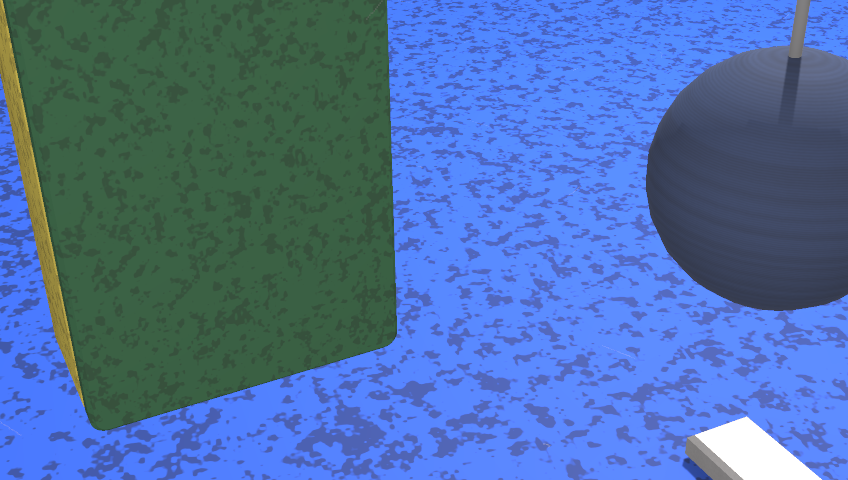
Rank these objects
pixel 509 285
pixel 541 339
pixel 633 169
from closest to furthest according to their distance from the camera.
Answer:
pixel 541 339 < pixel 509 285 < pixel 633 169

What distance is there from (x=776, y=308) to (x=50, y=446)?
30.9cm

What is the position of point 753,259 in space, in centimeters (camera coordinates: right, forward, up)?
(7.7, 26.6, -0.5)

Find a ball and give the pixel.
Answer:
(757, 179)

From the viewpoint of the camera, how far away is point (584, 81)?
0.812 m

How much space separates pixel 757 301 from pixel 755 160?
39mm

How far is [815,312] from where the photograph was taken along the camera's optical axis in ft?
1.795

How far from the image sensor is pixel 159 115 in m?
0.205

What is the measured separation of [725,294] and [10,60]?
0.576 feet

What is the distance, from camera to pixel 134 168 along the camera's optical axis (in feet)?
0.680

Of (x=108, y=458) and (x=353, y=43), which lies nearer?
(x=353, y=43)

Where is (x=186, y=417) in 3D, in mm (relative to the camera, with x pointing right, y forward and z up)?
(-100, 480, -75)

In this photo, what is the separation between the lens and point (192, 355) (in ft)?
0.757

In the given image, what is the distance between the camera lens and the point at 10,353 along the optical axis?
522 millimetres

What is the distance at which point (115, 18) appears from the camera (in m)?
0.194

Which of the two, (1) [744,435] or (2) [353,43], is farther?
(1) [744,435]

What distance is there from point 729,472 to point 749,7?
61.8 cm

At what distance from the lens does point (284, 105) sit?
0.708 ft
